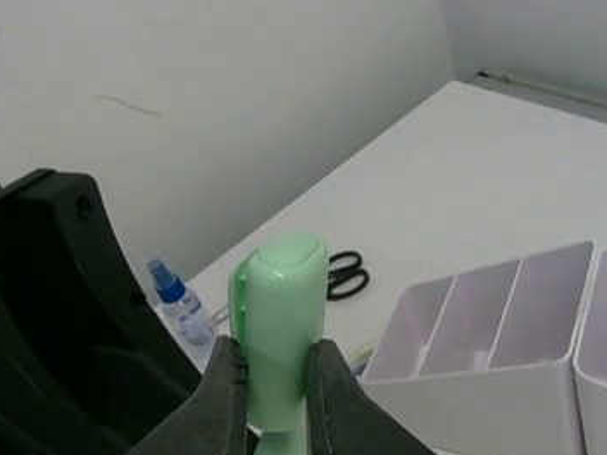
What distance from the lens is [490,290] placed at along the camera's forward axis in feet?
1.554

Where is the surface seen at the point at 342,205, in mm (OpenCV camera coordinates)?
(42, -23, 742)

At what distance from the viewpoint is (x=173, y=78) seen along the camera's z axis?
74.0 cm

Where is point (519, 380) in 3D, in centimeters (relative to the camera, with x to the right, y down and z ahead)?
(12.2, 8.6, 38.2)

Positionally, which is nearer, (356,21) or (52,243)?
(52,243)

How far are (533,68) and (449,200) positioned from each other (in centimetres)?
26.5

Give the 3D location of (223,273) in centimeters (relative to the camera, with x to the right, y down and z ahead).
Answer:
(-8.6, 4.9, 72.2)

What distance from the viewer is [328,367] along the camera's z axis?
12.2 cm

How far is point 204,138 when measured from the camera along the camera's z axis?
0.788 m

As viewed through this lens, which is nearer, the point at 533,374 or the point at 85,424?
the point at 85,424

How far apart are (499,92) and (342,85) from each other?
0.193 m

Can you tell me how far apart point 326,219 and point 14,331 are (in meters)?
0.583

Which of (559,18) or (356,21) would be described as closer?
(559,18)

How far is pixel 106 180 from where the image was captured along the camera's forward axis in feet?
2.416

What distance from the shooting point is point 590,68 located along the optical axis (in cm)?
77.5

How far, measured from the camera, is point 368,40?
2.857 feet

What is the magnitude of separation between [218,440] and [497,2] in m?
0.839

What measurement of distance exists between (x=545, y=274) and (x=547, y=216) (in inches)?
8.20

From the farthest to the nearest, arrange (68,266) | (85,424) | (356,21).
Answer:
(356,21) → (68,266) → (85,424)

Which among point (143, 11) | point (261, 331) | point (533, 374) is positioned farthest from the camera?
point (143, 11)

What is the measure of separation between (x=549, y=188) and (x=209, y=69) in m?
0.382

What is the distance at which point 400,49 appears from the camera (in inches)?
35.67

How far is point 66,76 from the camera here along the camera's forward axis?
26.52 inches
